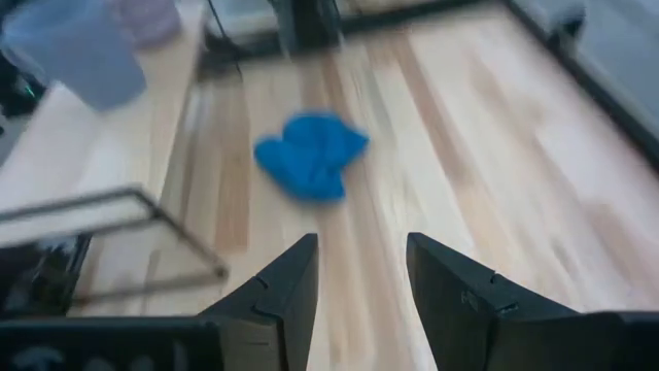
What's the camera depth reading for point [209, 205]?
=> 18.4 in.
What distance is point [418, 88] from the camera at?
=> 21.1 in.
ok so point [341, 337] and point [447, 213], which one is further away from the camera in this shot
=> Point [447, 213].
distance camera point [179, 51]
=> 17.1 in.
